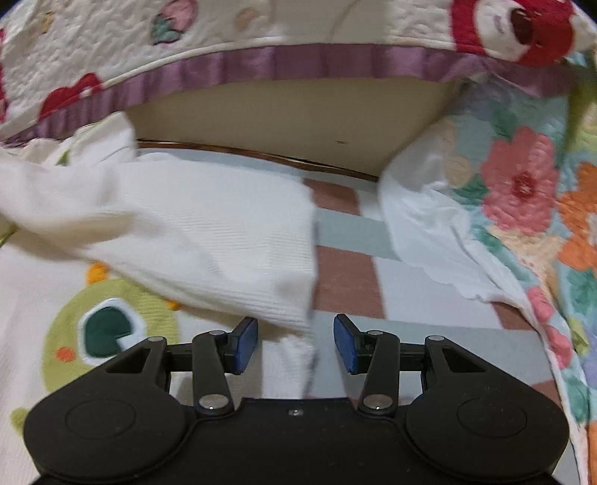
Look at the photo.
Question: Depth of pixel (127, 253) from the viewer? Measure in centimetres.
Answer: 16.3

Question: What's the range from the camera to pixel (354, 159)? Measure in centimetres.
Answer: 35.8

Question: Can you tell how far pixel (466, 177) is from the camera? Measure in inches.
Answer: 12.5

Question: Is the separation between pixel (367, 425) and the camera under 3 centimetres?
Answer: No

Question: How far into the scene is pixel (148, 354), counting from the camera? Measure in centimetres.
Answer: 7.6

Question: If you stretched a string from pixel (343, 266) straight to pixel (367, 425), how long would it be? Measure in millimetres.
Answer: 167

